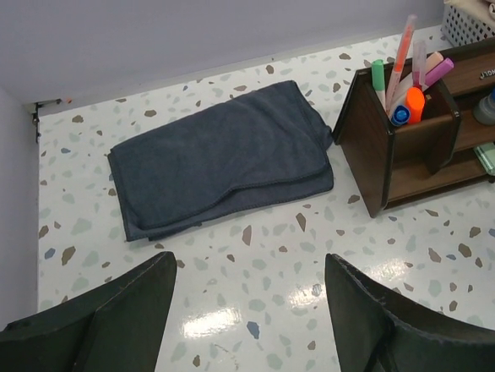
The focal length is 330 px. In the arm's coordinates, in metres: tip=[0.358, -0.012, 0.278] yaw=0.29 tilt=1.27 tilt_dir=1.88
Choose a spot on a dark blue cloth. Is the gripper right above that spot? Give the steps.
Dark blue cloth: at (251, 151)
Going straight down, the gripper lands at: (270, 318)
Gap right in the picture: about -0.024 m
Gap up in the picture: about 0.222 m
Picture right, in the arm's axes = (cos(yaw), sin(yaw)) = (cos(0.29), sin(0.29)) = (0.958, 0.286)
Picture up, in the arm's axes = (-sin(yaw), cos(yaw)) = (-0.286, 0.958)
Move = gap right * picture right + gap up * picture up = -0.024 * (0.958, 0.286) + 0.222 * (-0.286, 0.958) = (-0.086, 0.206) m
Goal = tip + move = (0.358, -0.012) + (-0.086, 0.206) = (0.272, 0.194) m
Length of the move = sqrt((-0.086)^2 + 0.206^2) = 0.223 m
Lined up (within 0.02 m)? 0.223 >= 0.02, so no
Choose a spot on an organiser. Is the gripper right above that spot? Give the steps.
Organiser: at (405, 164)
Going straight down, the gripper lands at: (270, 318)
Gap right in the picture: about 0.174 m
Gap up in the picture: about 0.179 m
Picture right, in the arm's axes = (cos(yaw), sin(yaw)) = (cos(0.29), sin(0.29)) = (0.958, 0.286)
Picture up, in the arm's axes = (-sin(yaw), cos(yaw)) = (-0.286, 0.958)
Move = gap right * picture right + gap up * picture up = 0.174 * (0.958, 0.286) + 0.179 * (-0.286, 0.958) = (0.115, 0.221) m
Goal = tip + move = (0.358, -0.012) + (0.115, 0.221) = (0.473, 0.209) m
Length of the move = sqrt(0.115^2 + 0.221^2) = 0.249 m
Lined up (within 0.02 m)? 0.249 >= 0.02, so no
